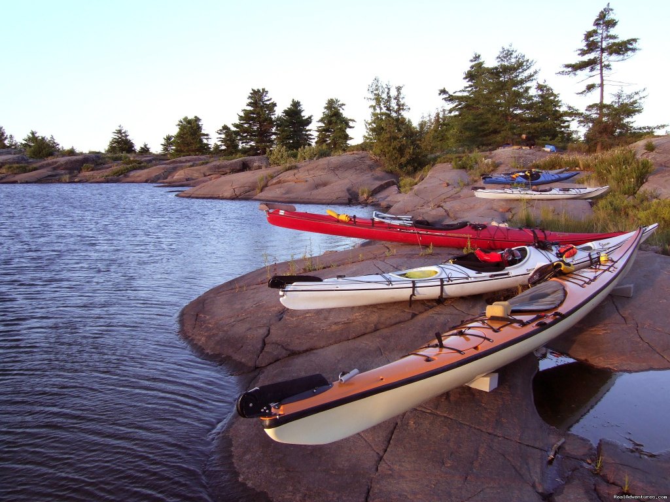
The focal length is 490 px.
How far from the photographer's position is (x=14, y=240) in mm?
12586

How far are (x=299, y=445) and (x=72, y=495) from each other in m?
1.67

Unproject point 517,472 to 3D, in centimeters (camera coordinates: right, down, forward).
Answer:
(126, 153, 339)

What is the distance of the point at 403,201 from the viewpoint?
17.6 metres

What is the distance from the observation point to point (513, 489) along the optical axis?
3.23m

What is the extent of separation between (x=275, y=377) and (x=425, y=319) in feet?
6.40

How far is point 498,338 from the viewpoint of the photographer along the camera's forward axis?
4.30 m

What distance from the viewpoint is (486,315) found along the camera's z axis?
4.76 metres

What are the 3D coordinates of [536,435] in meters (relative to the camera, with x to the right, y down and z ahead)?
(1.57, 1.44, 3.82)

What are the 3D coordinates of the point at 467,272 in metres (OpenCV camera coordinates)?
(1.72, 0.28, 6.37)

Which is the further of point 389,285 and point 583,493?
point 389,285

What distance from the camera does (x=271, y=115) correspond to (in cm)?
4656

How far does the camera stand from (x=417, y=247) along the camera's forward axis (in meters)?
9.15

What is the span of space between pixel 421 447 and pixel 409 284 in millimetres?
2564

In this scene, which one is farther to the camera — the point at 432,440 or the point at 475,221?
the point at 475,221

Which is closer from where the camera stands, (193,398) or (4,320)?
(193,398)

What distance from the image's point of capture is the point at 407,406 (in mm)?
3648

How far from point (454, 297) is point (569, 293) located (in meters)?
1.34

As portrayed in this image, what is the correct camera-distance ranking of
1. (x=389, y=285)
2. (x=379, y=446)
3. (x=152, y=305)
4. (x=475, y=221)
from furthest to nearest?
(x=475, y=221), (x=152, y=305), (x=389, y=285), (x=379, y=446)

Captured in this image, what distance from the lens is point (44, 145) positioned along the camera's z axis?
47438 mm

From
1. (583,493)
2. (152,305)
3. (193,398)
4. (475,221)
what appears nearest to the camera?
(583,493)

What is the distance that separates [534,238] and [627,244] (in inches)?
67.0

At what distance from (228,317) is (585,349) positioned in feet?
14.2
